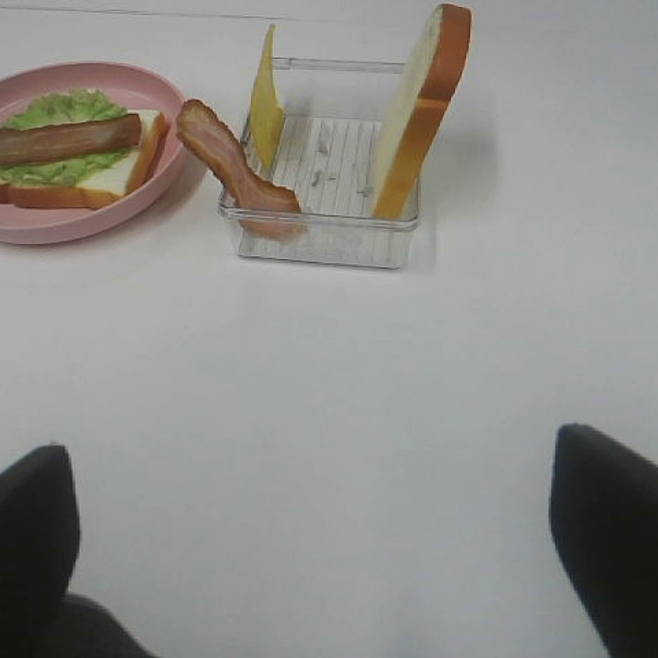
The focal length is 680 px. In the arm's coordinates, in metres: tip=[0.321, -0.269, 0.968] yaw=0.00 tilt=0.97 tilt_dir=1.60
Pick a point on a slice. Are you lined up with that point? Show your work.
Slice: pixel (435, 65)
Going straight down, the gripper lands: below the picture
Error right in the picture ≈ 0.079 m
Error up in the picture ≈ 0.301 m
Picture right, in the arm's axes = (cos(yaw), sin(yaw)) = (cos(0.00), sin(0.00)) = (1.000, 0.000)
Picture up, in the arm's axes = (-sin(yaw), cos(yaw)) = (0.000, 1.000)
Move = error right · picture right + error up · picture up = 0.079 · (1.000, 0.000) + 0.301 · (0.000, 1.000) = (0.079, 0.301) m
New position = tip + move = (0.321, -0.269) + (0.079, 0.301) = (0.400, 0.032) m
Distance to move = √(0.079² + 0.301²) = 0.311 m
Lined up (within 0.02 m)? 0.311 ≥ 0.02, so no
